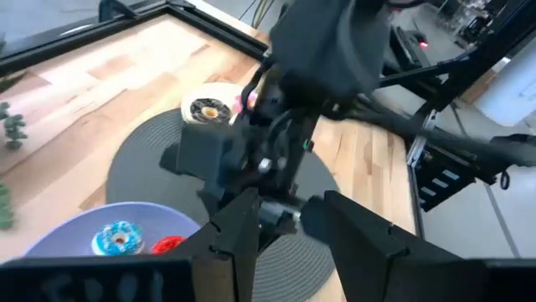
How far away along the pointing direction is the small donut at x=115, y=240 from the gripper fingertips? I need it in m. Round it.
0.15 m.

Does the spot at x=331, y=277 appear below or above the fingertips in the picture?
Below.

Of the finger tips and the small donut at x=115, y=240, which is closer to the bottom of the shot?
The small donut at x=115, y=240.

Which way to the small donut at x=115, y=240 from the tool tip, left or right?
left

